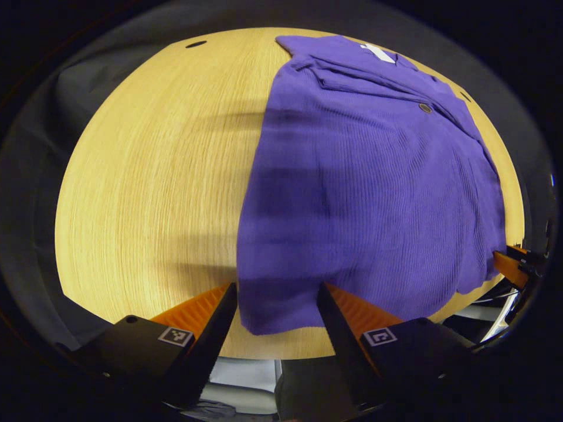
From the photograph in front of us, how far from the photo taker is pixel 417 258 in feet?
0.459

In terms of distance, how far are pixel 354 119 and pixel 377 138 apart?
0.033 m

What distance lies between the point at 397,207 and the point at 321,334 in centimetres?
14.9

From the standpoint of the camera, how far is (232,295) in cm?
12.5

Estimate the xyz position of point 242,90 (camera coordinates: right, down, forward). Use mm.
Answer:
(-46, -168, 182)

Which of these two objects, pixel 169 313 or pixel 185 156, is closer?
pixel 169 313

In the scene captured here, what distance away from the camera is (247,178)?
156 mm

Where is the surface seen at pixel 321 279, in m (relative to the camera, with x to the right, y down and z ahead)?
(0.032, 0.062, 0.139)

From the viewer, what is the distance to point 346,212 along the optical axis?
14.7cm

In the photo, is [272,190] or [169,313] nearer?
[169,313]

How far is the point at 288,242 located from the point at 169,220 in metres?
0.106

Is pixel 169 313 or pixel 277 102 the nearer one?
pixel 169 313

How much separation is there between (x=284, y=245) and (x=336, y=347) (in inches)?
3.69

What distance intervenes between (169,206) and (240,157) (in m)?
0.083

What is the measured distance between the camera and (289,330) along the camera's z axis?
0.439ft

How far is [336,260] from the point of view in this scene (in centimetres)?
14.1

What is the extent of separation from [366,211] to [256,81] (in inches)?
8.64

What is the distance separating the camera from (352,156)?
0.516 feet

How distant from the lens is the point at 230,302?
119 millimetres

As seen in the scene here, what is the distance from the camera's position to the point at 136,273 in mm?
134

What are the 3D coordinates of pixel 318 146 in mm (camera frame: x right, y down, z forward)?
(35, -67, 161)
